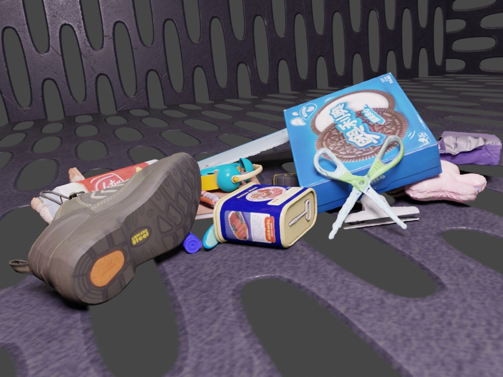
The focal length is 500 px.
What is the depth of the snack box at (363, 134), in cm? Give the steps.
Edges: (298, 184), (436, 140)
Physical size ≈ 22.3 cm
Apparent size = √((436 - 298)² + (184 - 140)²) = 145 px
Distance = focal length × physical size / apparent size = 500 × 22.3 / 145 = 76.9 cm
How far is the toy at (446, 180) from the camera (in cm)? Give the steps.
Edges: (405, 186), (483, 189)
Physical size ≈ 11.3 cm
Apparent size = √((483 - 405)² + (189 - 186)²) = 78 px
Distance = focal length × physical size / apparent size = 500 × 11.3 / 78 = 72.4 cm
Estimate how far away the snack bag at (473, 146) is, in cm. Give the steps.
Edges: (438, 144), (501, 148)
Physical size ≈ 10.7 cm
Apparent size = √((501 - 438)² + (148 - 144)²) = 63 px
Distance = focal length × physical size / apparent size = 500 × 10.7 / 63 = 84.9 cm
